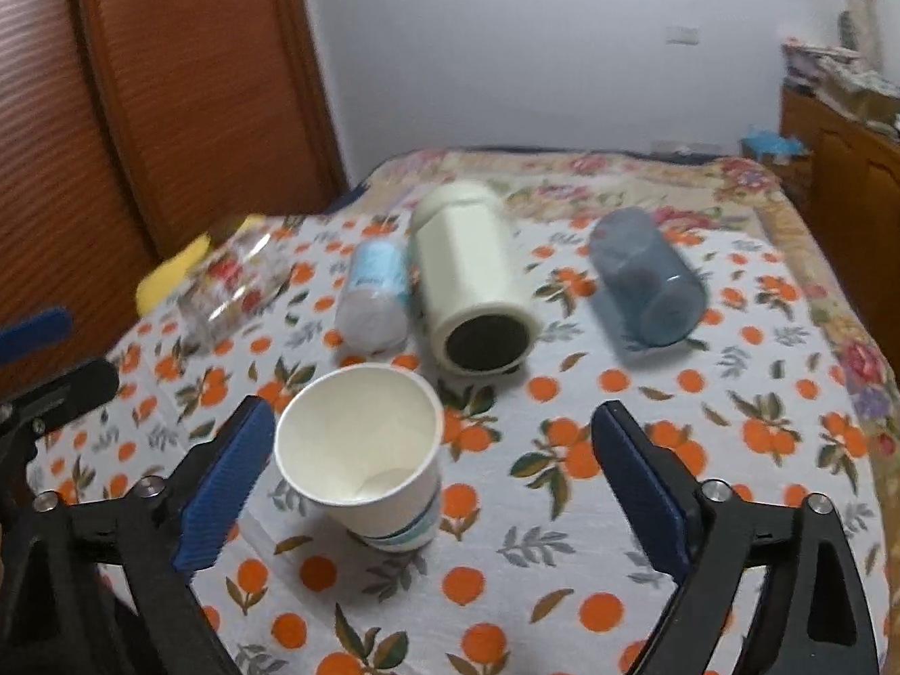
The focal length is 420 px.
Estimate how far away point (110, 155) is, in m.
0.673
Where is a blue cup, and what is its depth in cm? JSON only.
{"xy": [647, 284], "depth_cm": 25.2}
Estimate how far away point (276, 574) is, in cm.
17.6
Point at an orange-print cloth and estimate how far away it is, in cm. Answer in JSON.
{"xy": [512, 581], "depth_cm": 16.4}
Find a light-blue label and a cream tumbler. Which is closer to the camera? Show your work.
Light-blue label: at (379, 264), depth: about 31.8 cm
Cream tumbler: at (471, 290), depth: about 24.7 cm
Comparison: 24.7 < 31.8
Answer: cream tumbler
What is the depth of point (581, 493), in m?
0.197
